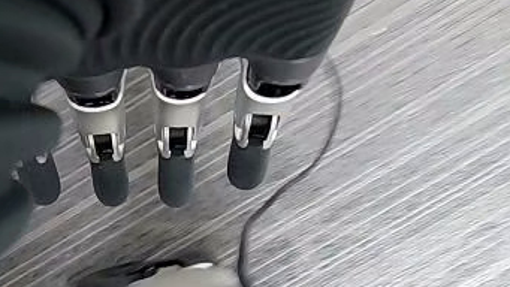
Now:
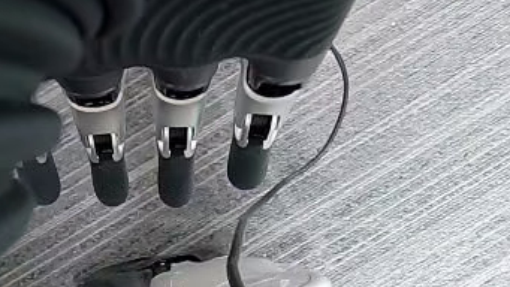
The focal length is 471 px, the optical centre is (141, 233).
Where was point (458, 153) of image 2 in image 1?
[448, 159]
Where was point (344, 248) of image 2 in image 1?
[331, 254]
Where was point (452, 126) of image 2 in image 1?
[441, 133]
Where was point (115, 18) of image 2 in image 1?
on the gripper
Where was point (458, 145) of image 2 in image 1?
[447, 152]
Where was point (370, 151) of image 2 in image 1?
[357, 158]
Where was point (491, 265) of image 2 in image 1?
[479, 272]
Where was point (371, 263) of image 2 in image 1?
[358, 269]
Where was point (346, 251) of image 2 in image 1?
[333, 257]
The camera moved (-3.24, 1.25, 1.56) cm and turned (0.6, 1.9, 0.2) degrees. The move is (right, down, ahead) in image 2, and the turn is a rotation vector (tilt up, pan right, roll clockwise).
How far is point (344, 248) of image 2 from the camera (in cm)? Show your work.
Same point in image 1: (331, 254)
Lens distortion: small
With the camera's turn undone = (331, 254) rotated by (-0.6, -1.9, -0.2) degrees = (313, 258)
Disparity in x = 313 - 344 = -31 px
Pixels from centre = 313 - 141 = 172 px
Depth = (focal length · move right - pixels from centre · move ahead) / disparity = (471 · (-3.24) - 172 · 1.56) / (-31) = (-1526.04 - 268.32) / (-31) = -1794.36 / (-31) = 57.9 cm
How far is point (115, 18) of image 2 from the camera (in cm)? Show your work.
Same point in image 1: it moves with the camera, so can't triangulate
Estimated depth ≈ 7.6 cm
